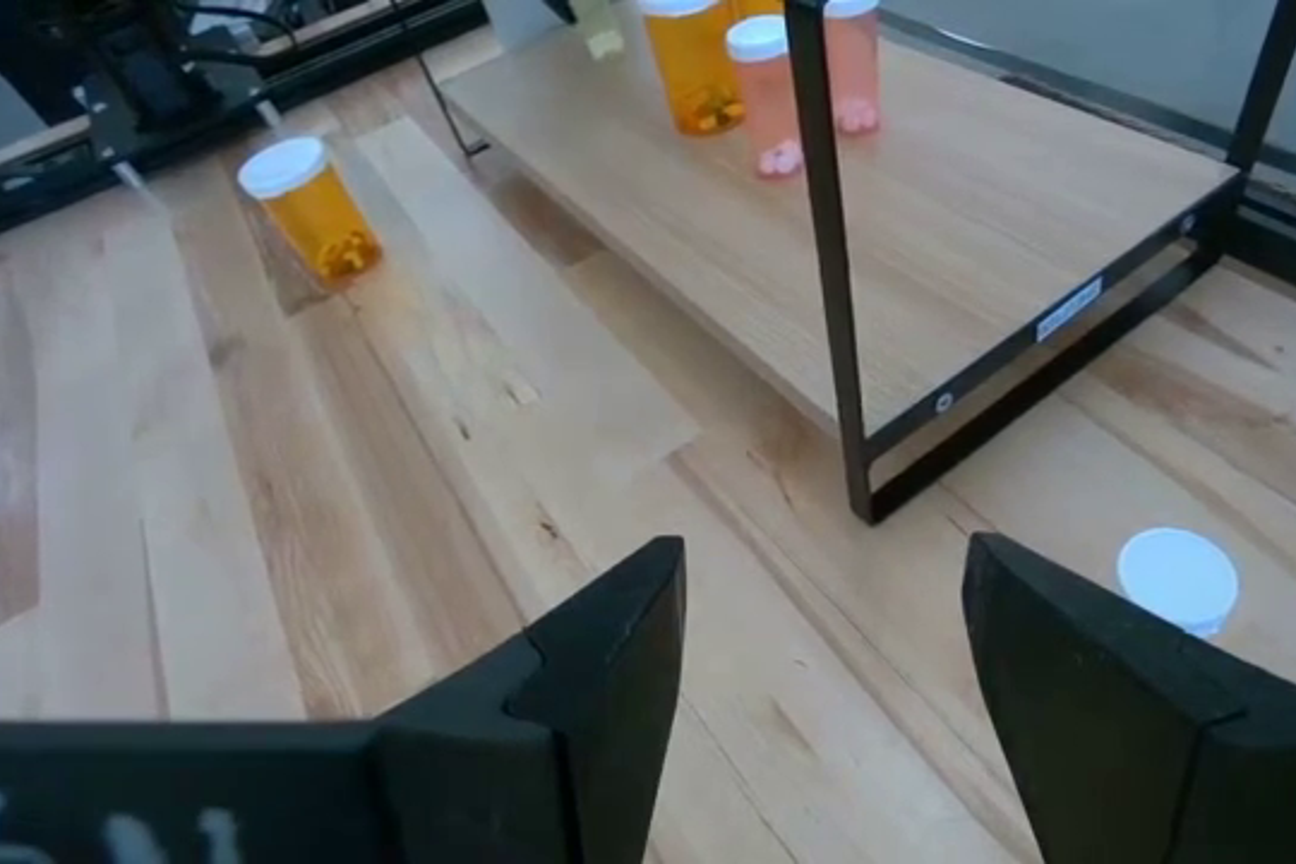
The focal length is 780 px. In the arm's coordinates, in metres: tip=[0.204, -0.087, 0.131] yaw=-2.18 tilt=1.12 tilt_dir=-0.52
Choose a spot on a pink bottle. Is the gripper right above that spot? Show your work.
Pink bottle: at (860, 56)
Spot straight below the gripper: (896, 855)
Error right in the image ≈ 0.026 m, ignoring height (the point only appears left of the landing spot because of the viewpoint)
Error up in the image ≈ 0.290 m
Image right, in the arm's axes = (cos(yaw), sin(yaw)) = (cos(-2.18), sin(-2.18)) = (-0.572, -0.820)
Image up, in the arm's axes = (-sin(yaw), cos(yaw)) = (0.820, -0.572)
Move = error right · image right + error up · image up = 0.026 · (-0.572, -0.820) + 0.290 · (0.820, -0.572) = (0.223, -0.187) m
New position = tip + move = (0.204, -0.087) + (0.223, -0.187) = (0.427, -0.274) m
Length of the move = √(0.223² + (-0.187)²) = 0.291 m
Lined up (within 0.02 m)? 0.291 ≥ 0.02, so no
